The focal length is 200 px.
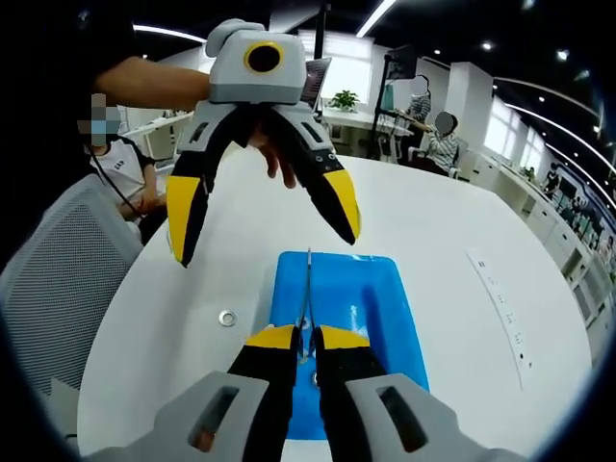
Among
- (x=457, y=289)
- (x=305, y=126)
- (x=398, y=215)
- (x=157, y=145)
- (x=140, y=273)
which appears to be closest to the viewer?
(x=305, y=126)

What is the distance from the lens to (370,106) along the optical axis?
3.325 meters

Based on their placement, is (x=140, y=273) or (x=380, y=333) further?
(x=140, y=273)

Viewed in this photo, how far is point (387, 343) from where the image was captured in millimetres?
174

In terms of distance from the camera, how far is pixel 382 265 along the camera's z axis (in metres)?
0.209

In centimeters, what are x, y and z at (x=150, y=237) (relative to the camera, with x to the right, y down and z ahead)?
(-56.3, 0.6, 56.2)

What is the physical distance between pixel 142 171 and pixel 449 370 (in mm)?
1118

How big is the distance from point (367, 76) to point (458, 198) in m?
3.926

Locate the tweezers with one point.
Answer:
(308, 288)

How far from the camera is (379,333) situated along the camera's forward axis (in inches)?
7.38

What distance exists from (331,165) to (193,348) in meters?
0.210

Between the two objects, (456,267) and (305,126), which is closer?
(305,126)

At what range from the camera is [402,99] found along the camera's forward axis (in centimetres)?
161.8

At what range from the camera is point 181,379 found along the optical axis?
12.8 centimetres

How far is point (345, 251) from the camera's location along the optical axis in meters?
0.290

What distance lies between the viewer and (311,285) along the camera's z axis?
0.225 meters

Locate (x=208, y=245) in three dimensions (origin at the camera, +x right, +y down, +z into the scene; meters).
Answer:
(-0.148, 0.015, 0.272)

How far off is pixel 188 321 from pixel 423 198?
21.56 inches
